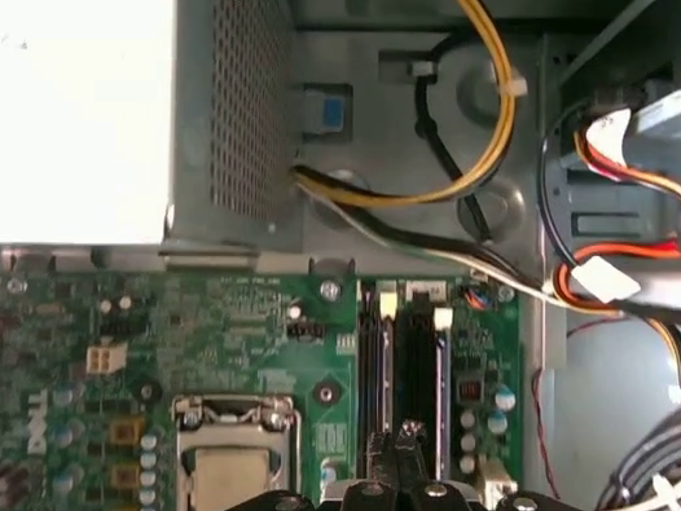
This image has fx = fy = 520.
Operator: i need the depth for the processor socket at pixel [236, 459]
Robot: 210 millimeters
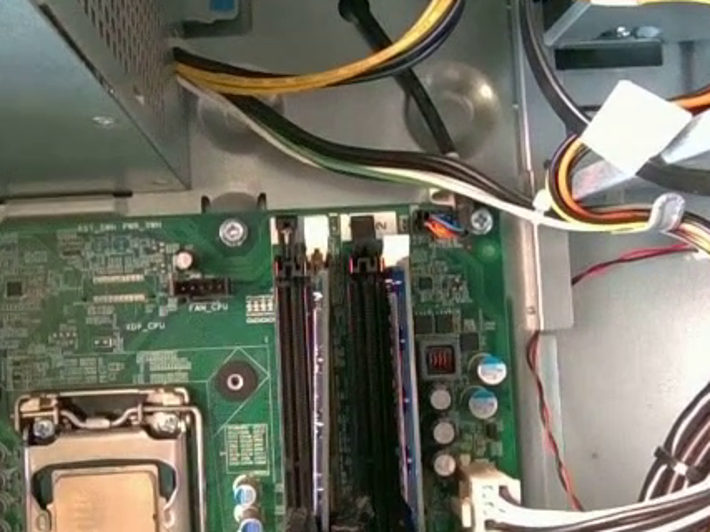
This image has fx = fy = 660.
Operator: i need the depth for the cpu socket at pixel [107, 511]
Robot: 177 millimeters
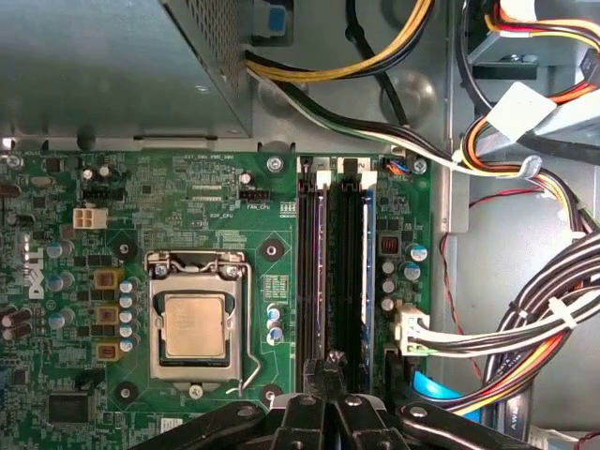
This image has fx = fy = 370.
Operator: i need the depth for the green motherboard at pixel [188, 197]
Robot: 188 millimeters
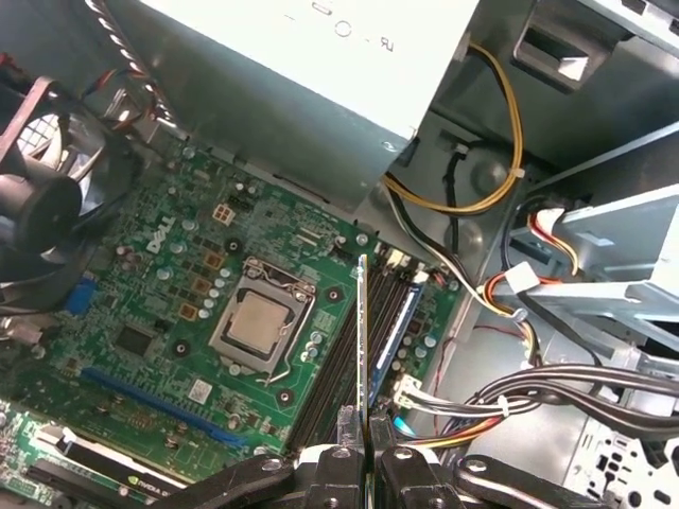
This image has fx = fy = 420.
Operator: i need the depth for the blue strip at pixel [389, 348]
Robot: 267 millimeters
